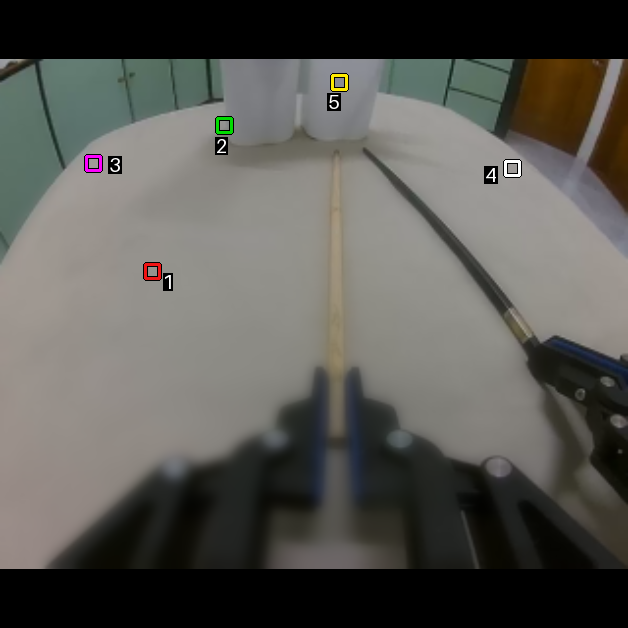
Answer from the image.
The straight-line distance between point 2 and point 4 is 31.7 centimetres.
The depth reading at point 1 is 16.7 centimetres.
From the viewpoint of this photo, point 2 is 30.0 centimetres away.
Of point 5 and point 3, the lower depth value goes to point 5.
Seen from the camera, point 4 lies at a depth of 26.7 centimetres.
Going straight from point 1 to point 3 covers 24.3 centimetres.
